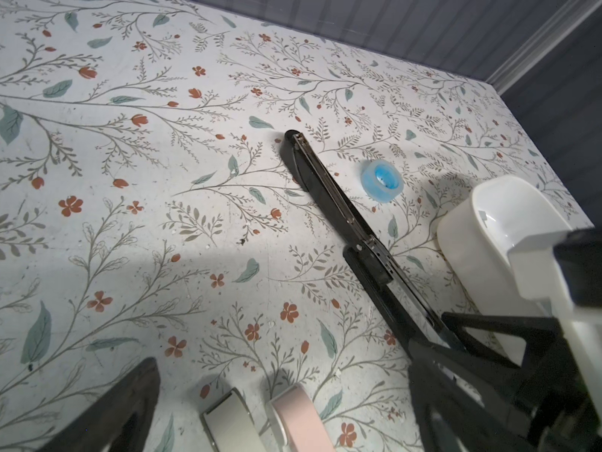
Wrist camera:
The scene depth at the pink dispenser at (299, 414) is one hundred sixty-eight millimetres.
The scene depth at the point at (420, 132) is four hundred forty-four millimetres.
The scene depth at the white dispenser at (231, 418) is one hundred fifty-three millimetres.
The scene depth at the point at (180, 310) is one hundred ninety-two millimetres.
